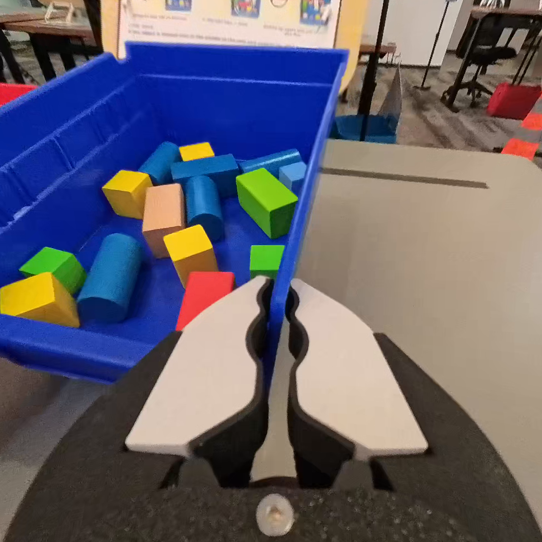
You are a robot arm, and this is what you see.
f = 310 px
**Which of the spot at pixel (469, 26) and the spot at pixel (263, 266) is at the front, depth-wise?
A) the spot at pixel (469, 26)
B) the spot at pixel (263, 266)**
B)

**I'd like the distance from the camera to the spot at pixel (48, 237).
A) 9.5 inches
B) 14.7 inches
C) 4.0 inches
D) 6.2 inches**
A)

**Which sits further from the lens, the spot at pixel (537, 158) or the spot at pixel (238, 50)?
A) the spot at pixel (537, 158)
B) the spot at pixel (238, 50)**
A)

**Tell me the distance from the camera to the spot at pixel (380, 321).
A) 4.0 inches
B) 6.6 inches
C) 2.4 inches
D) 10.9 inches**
D)

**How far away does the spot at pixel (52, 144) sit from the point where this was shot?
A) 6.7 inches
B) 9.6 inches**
B)

